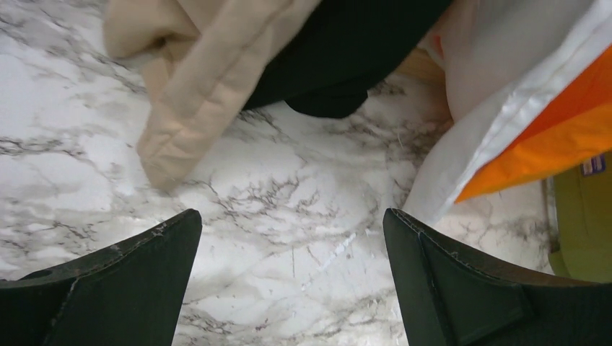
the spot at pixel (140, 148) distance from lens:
27.5 cm.
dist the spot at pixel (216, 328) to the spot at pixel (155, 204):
13.0 cm.
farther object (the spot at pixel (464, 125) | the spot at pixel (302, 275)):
The spot at pixel (302, 275).
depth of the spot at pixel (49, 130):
28.3 cm.
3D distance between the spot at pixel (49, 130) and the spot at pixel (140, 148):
9.0 cm.
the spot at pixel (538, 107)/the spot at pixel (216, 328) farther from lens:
The spot at pixel (216, 328).
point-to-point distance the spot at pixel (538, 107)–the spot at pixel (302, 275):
25.1 cm.
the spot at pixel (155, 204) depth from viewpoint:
29.7 cm.
